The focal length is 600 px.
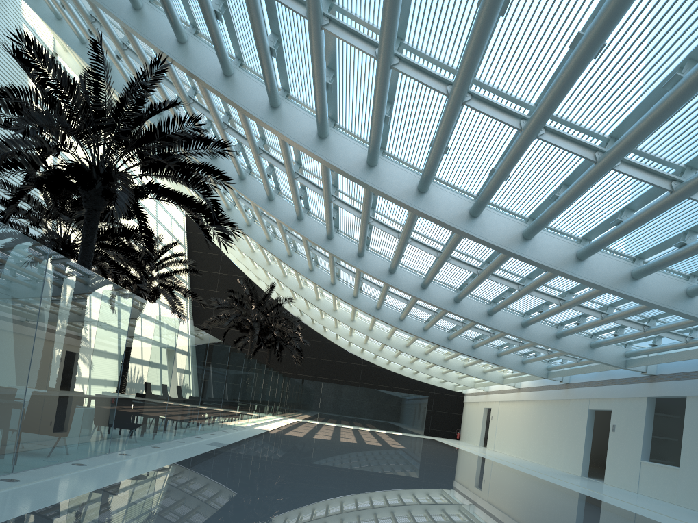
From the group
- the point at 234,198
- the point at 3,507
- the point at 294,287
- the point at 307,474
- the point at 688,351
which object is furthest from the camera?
the point at 294,287

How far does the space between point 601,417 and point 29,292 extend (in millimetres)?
27480

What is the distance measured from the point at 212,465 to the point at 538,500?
20.7ft

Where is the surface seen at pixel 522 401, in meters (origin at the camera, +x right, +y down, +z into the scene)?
(8.03, 6.39, 26.86)

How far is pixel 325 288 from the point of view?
73.2 feet

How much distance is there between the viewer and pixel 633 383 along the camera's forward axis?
55.2 ft

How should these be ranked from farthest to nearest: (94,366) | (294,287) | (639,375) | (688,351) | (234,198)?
(294,287) > (234,198) > (639,375) > (688,351) > (94,366)

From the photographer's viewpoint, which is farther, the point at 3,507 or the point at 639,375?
the point at 639,375

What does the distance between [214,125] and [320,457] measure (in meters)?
8.60

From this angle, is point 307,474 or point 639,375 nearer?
point 307,474

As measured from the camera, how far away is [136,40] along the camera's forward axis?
13.0 metres

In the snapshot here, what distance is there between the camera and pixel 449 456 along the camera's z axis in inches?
832

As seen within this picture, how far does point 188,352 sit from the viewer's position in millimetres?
13530

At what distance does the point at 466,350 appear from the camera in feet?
71.6

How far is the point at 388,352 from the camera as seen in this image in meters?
33.8

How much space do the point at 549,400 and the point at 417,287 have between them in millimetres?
10707

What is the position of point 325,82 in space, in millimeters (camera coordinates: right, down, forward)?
(-335, -2447, 8938)

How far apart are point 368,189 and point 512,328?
7347 mm

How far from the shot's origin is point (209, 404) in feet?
53.0

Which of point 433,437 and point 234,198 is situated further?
point 433,437

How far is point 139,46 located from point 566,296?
1035cm

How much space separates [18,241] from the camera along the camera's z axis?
6.49m

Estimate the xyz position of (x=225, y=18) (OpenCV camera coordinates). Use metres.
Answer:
(-1.88, -3.63, 9.93)
